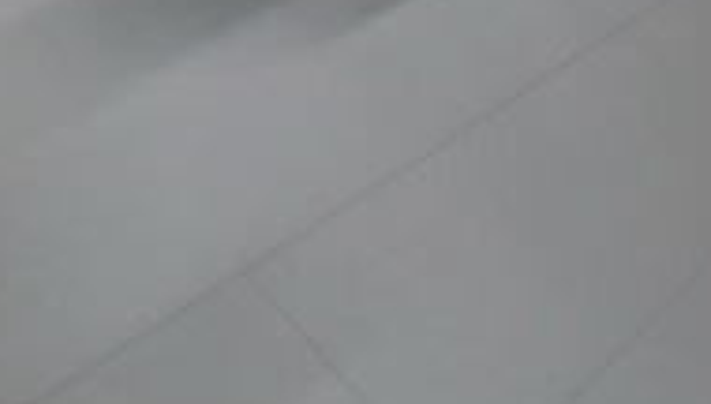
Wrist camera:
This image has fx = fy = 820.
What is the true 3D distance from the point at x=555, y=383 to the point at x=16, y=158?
18.3 centimetres
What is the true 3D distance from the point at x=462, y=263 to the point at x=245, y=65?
10.9 centimetres
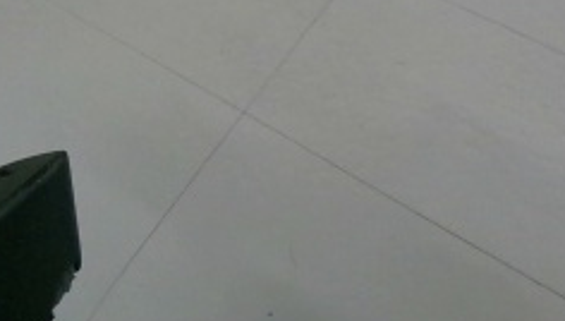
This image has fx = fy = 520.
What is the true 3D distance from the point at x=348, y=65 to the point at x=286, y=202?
6.4 centimetres
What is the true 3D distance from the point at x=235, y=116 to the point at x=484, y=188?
9.9 centimetres
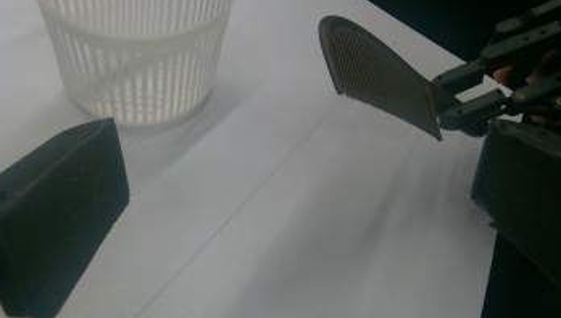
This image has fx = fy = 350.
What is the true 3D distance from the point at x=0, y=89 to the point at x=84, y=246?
26.7 centimetres
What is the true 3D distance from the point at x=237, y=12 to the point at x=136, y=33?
14.3 centimetres
